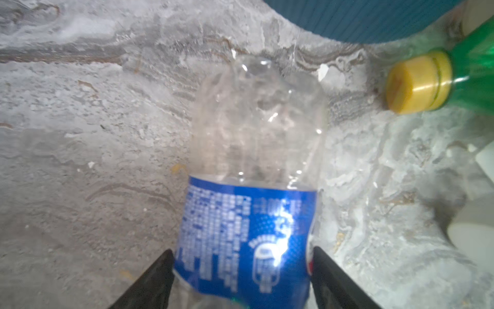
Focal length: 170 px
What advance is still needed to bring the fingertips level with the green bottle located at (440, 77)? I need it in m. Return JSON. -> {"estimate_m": 0.036}
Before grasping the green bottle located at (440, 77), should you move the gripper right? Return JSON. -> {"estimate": true}
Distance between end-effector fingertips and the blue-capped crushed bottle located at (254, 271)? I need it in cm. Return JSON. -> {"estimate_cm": 2.8}
